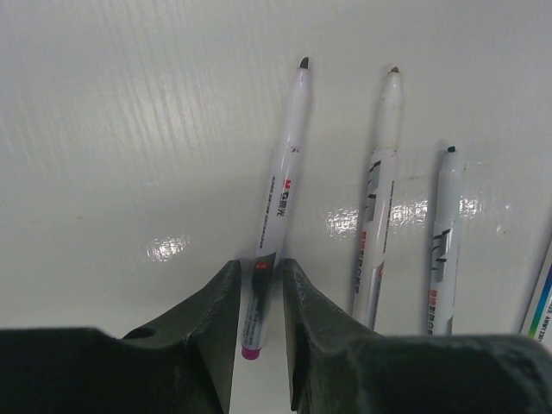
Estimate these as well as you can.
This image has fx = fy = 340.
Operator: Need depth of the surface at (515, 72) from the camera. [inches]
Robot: Approx. 4.7 in.
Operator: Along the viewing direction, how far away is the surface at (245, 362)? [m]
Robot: Approx. 0.167 m.
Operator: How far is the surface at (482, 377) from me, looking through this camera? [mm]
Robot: Approx. 32 mm.
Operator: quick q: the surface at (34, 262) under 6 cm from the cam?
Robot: No.
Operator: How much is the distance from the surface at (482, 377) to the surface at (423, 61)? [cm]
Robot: Approx. 11.6 cm.
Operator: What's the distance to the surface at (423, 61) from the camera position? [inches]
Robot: Approx. 4.7 in.
